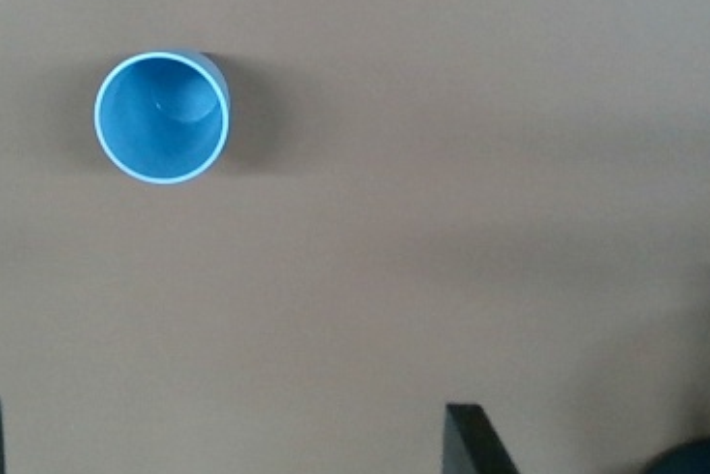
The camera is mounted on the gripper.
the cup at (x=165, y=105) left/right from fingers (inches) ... 2.7 to the left
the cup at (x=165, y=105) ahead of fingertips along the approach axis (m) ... 0.384
